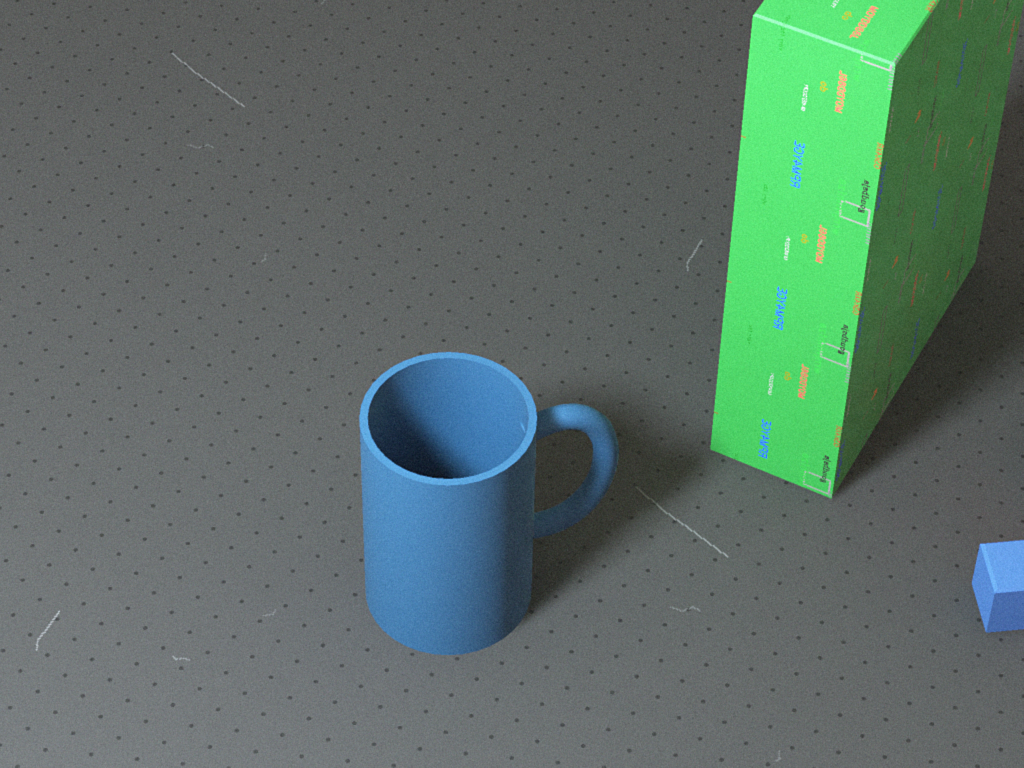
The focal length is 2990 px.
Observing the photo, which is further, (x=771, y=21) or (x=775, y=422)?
(x=775, y=422)

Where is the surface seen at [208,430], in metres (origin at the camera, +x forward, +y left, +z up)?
(1.231, 0.125, -0.019)

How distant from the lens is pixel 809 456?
120.0 centimetres

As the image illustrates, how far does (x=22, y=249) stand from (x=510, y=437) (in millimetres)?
278

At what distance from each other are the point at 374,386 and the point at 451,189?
0.235 m

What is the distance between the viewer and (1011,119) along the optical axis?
136.5 centimetres

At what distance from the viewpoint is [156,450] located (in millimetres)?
1224

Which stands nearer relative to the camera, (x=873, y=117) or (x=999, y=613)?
(x=873, y=117)

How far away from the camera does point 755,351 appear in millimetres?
1173

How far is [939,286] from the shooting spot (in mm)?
1251

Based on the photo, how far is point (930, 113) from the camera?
1114mm

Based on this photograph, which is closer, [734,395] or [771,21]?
[771,21]

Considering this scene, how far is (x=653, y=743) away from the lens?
1.130 metres

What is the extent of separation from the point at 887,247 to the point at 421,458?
19.7 centimetres

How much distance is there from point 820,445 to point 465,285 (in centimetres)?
18.5

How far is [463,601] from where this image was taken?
113.2 cm

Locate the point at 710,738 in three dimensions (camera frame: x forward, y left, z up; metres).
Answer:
(1.132, -0.075, -0.134)
